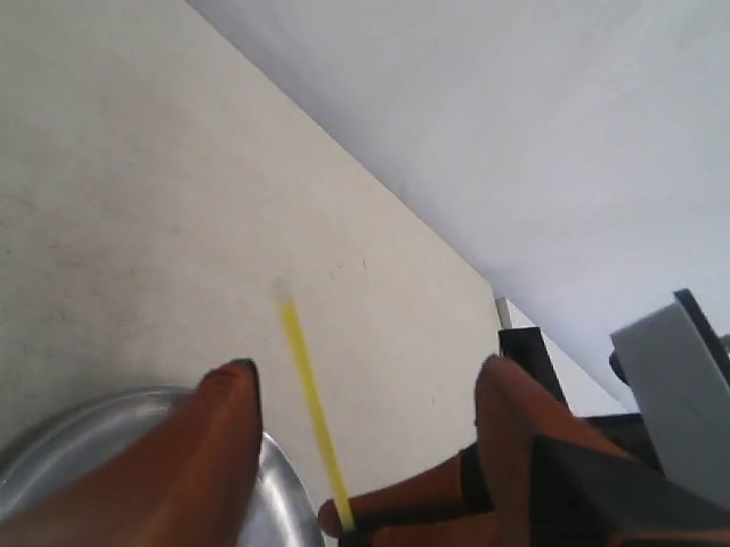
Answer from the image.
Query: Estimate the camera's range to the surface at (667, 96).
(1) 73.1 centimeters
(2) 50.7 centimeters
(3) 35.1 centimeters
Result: 1
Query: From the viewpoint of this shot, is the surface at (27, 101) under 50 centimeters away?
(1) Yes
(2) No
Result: 1
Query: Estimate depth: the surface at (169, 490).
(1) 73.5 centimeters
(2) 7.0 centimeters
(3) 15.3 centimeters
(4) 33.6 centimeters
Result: 2
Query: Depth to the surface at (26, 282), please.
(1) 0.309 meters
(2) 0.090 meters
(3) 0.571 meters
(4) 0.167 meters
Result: 1
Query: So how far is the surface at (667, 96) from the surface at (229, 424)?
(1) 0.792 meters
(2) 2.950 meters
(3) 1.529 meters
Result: 1
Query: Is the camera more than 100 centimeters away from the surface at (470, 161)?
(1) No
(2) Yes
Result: 1
